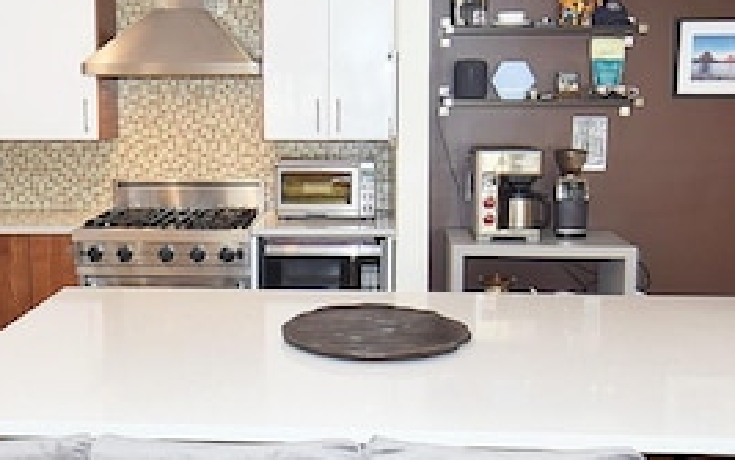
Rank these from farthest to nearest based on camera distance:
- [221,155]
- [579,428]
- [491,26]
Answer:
[221,155], [491,26], [579,428]

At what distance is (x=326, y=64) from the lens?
159 inches

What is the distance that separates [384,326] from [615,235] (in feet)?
6.57

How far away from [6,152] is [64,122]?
55 cm

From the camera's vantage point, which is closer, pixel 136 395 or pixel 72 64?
pixel 136 395

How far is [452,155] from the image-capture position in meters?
4.02

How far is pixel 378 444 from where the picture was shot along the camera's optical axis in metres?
1.41

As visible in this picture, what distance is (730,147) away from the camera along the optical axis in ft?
13.3

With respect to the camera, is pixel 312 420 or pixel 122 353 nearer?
pixel 312 420

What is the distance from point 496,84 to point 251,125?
127 centimetres

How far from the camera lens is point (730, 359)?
6.84 feet

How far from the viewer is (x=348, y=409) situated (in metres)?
1.72

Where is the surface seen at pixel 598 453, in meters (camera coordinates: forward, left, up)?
(1.39, -0.35, -0.34)

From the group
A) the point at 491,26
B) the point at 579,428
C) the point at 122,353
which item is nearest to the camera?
the point at 579,428

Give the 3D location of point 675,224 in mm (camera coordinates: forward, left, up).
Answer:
(4095, -1405, 36)

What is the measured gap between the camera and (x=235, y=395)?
1782 mm

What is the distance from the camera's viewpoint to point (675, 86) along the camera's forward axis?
3976 millimetres

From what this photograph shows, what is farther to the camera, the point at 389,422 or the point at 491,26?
the point at 491,26

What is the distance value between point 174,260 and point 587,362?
2.24 m

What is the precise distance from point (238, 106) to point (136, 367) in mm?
2603

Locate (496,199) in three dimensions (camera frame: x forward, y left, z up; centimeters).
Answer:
(370, -54, 14)

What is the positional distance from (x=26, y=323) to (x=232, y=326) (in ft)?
1.82

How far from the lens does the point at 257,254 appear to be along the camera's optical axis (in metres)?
3.88
